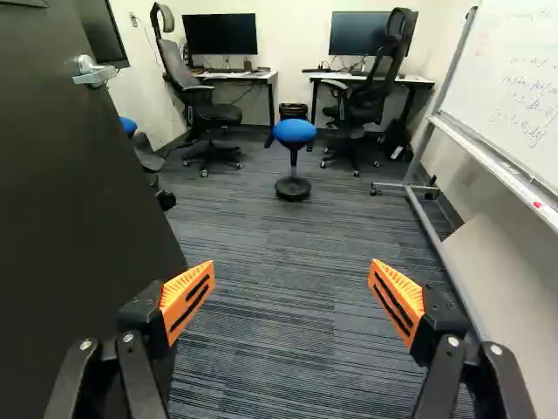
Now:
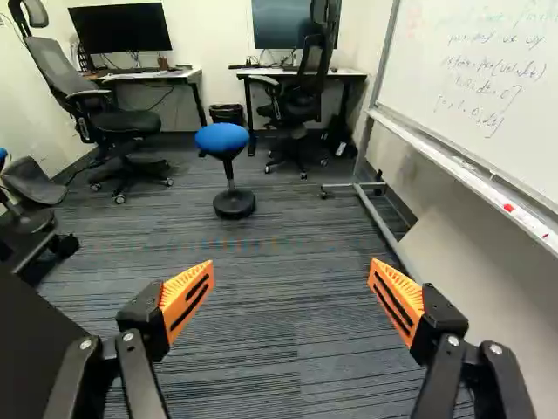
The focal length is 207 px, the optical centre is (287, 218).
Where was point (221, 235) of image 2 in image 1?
[279, 211]
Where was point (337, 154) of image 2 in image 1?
[392, 157]
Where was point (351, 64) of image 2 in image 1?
[420, 71]
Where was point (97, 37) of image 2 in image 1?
[200, 41]
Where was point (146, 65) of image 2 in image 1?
[233, 66]
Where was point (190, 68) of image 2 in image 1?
[269, 70]
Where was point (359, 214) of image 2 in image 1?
[406, 213]
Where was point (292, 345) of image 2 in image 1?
[331, 301]
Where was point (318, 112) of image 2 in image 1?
[379, 115]
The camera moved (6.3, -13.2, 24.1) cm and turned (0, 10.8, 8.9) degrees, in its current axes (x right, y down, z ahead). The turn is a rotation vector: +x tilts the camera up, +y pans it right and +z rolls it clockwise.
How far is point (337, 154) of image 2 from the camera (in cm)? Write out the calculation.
Match in image 1: (392, 157)
Lens distortion: small
With the camera's turn undone = (392, 157) rotated by (0, -10.8, -8.9) degrees = (337, 150)
Parallax in y = 150 - 154 = -4 px, too small to triangulate
Depth ~ 225.4 cm
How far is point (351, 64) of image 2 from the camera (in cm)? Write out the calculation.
Match in image 1: (420, 71)
Lens distortion: small
With the camera's turn undone = (420, 71) rotated by (0, -10.8, -8.9) degrees = (349, 69)
Parallax in y = 69 - 64 = 5 px, too small to triangulate
Depth ~ 234.1 cm
